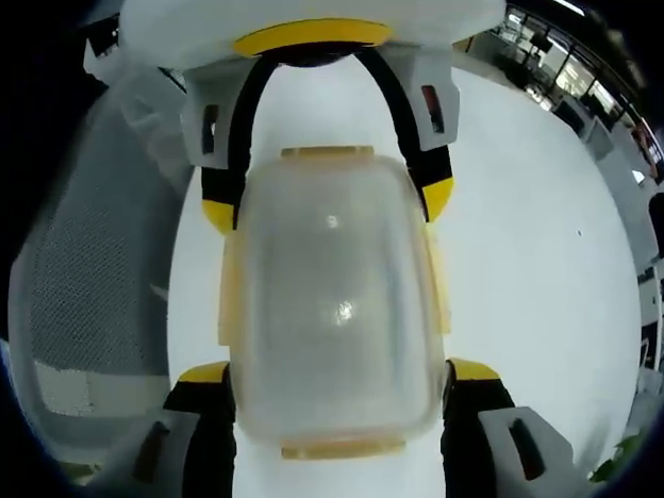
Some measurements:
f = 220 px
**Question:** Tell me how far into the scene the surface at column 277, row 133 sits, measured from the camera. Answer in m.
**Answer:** roughly 0.253 metres

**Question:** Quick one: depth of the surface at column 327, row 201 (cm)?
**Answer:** roughly 15.1 centimetres

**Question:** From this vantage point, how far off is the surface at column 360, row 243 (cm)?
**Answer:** roughly 14.4 centimetres

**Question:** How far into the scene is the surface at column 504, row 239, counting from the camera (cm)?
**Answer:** roughly 20.2 centimetres

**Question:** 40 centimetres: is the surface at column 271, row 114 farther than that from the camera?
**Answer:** no

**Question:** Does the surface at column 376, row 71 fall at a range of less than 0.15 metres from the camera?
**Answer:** yes

